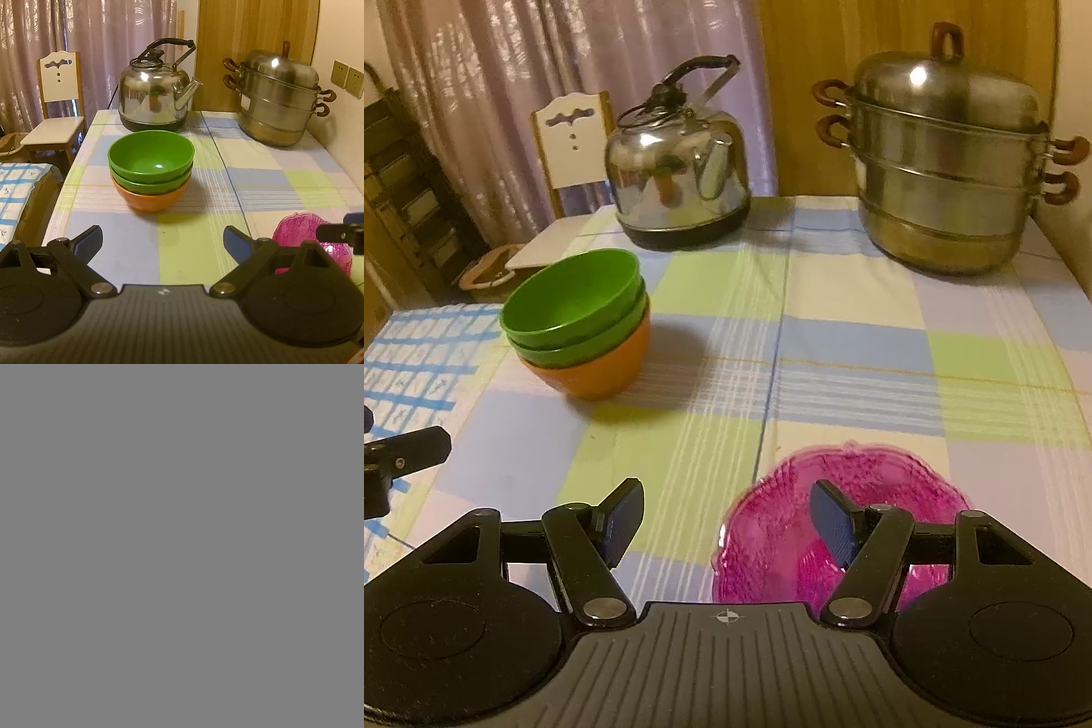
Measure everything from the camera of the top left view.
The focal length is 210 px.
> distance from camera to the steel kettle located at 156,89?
53.1 centimeters
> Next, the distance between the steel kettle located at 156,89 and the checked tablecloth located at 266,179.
37.7 centimeters
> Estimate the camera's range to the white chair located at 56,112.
144.7 centimeters
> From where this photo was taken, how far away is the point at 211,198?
44.9 centimeters
